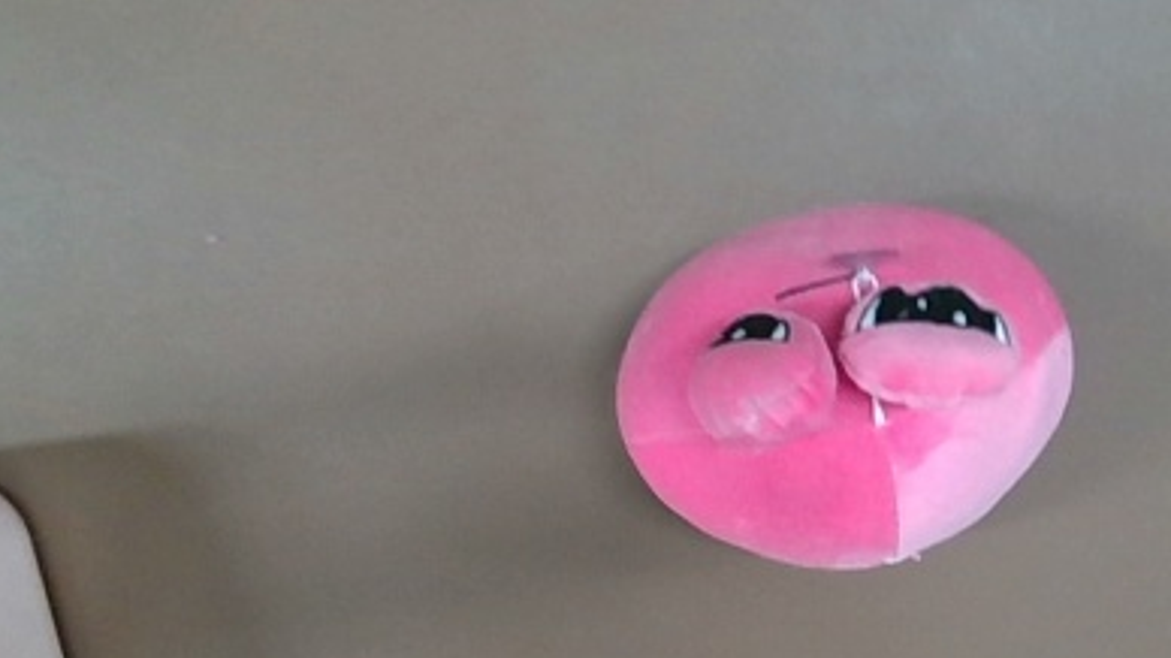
The toy at <849, 375> is approximately 18 cm in width.
The toy at <849, 375> lies at roughly 41 cm from the camera.
